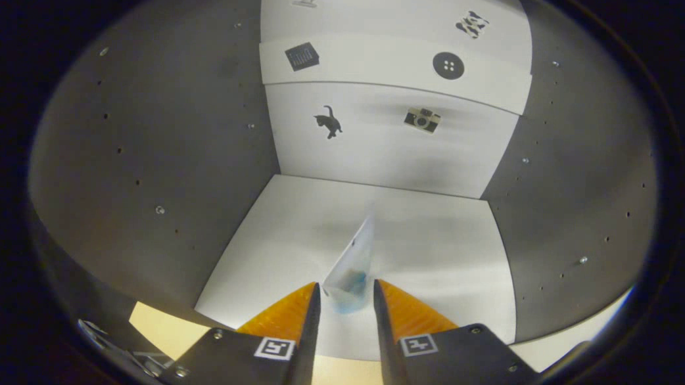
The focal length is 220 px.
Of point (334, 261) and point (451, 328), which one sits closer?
point (451, 328)

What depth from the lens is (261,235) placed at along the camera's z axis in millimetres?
235

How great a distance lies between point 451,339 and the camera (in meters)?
0.059

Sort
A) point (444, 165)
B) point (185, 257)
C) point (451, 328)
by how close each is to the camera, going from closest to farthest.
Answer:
1. point (451, 328)
2. point (185, 257)
3. point (444, 165)

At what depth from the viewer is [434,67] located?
7.55 inches

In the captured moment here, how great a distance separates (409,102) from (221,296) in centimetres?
32.6

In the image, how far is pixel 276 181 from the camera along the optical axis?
31.4 cm

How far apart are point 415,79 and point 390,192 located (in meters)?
0.175

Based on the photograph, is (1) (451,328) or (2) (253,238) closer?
(1) (451,328)

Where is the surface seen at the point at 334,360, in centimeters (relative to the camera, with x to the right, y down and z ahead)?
(-0.8, 16.4, 12.9)

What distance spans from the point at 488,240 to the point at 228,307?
1.024 feet

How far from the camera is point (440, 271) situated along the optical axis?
0.198 meters

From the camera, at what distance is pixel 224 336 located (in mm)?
62

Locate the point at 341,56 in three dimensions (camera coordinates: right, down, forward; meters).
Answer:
(-0.003, -0.184, 0.204)

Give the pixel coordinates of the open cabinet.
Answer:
(152,153)

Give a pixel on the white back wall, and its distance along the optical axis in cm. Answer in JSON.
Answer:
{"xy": [382, 146], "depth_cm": 28.2}

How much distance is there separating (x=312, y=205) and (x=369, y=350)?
203mm

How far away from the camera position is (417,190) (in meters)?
0.320

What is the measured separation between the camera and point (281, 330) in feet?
0.260
